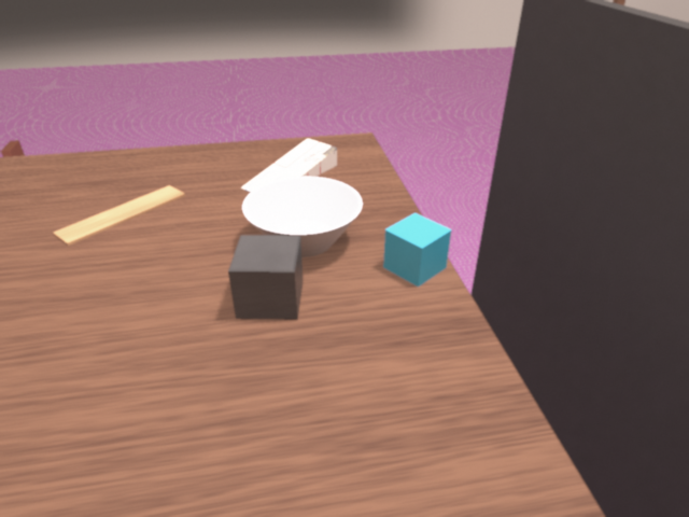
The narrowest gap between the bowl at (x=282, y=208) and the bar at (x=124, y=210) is 121 mm.
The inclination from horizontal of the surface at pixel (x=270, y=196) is 57°.
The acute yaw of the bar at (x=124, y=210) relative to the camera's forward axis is 40°.
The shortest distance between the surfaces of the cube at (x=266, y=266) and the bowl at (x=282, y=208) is 11 mm.
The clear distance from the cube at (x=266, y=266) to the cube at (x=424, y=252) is 74 mm.
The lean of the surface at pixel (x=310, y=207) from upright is 35°.
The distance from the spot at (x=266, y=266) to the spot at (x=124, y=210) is 244 mm.
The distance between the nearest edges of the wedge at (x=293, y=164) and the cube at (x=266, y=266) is 149 mm.
